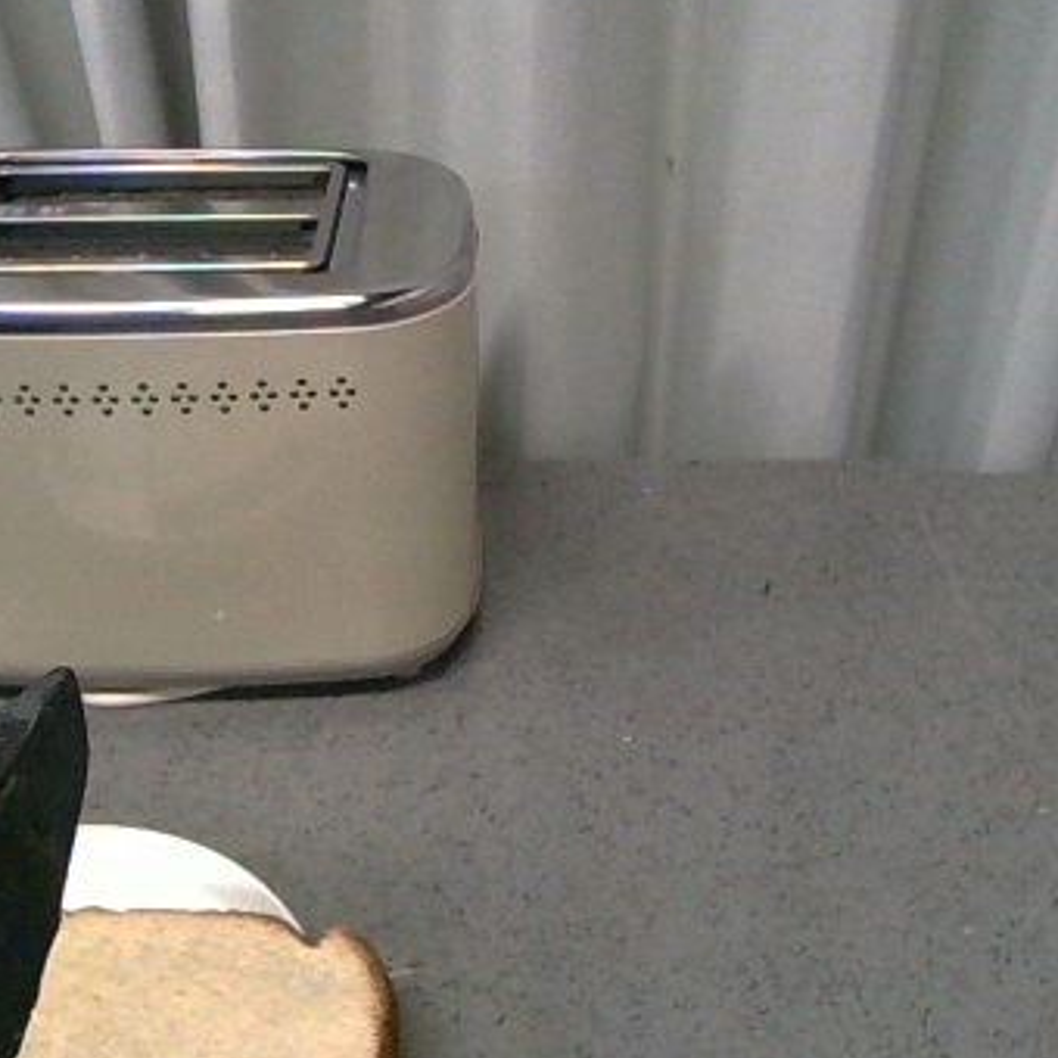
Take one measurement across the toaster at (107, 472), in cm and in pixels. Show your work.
True span ≈ 21.9 cm
Endpoints: (107, 150), (107, 689)
Apparent span = 689 - 150 = 539 px
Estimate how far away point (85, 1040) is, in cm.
35.9
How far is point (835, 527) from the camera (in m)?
0.610
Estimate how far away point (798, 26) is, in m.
0.557
